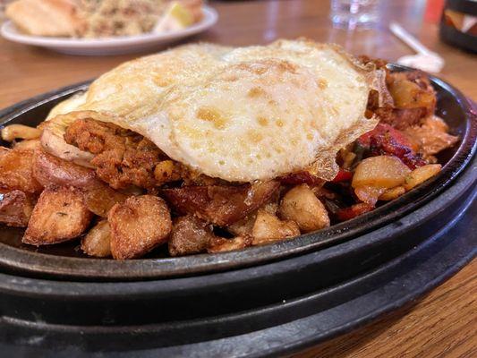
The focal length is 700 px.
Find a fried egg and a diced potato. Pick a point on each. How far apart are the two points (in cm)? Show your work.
Fried egg: at (240, 107), depth: about 29.1 cm
Diced potato: at (57, 217), depth: about 29.1 cm
Difference in the image plane: about 8.9 cm
Depth difference = 29.1 - 29.1 = 0.0 cm
Straight-line distance = sqrt(difference in the image plane^2 + depth difference^2) = sqrt(8.9^2 + 0.0^2) = 8.9 cm
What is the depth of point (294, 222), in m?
0.29
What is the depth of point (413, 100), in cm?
36.4
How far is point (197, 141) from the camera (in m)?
0.28
